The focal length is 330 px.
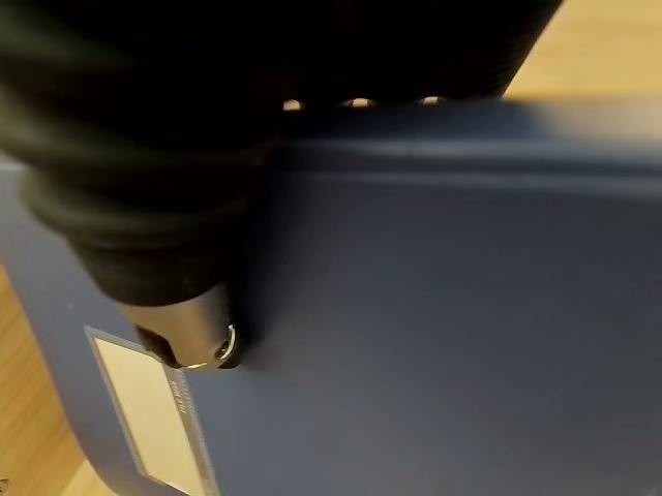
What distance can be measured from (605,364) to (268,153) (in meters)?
0.098

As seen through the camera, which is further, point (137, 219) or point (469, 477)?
point (469, 477)

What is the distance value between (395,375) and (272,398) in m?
0.050

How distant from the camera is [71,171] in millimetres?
64

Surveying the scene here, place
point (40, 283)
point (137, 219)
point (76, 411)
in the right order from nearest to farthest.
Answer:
point (137, 219) < point (40, 283) < point (76, 411)

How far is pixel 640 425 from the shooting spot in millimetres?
85

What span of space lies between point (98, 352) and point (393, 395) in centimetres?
11.3

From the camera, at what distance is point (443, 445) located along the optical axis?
0.360 ft

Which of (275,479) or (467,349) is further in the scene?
(275,479)

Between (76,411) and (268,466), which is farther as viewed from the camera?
(76,411)

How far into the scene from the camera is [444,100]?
2.86 inches

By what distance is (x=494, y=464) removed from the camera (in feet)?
0.346

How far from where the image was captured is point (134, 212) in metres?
0.065

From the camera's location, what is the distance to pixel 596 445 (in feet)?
0.301

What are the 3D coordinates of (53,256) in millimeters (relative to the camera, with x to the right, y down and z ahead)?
(-87, -2, 110)

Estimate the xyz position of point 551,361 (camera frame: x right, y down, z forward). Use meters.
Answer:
(0.063, 0.026, 0.087)

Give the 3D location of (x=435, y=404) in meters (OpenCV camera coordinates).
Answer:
(0.039, 0.045, 0.105)

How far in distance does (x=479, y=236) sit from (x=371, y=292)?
0.032m

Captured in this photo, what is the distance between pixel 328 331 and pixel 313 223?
0.039 meters

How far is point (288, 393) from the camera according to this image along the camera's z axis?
0.123 metres

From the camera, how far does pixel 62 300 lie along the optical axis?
0.121 m

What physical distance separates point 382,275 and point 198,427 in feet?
0.368

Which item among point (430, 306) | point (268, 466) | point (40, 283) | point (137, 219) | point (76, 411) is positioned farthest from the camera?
point (76, 411)
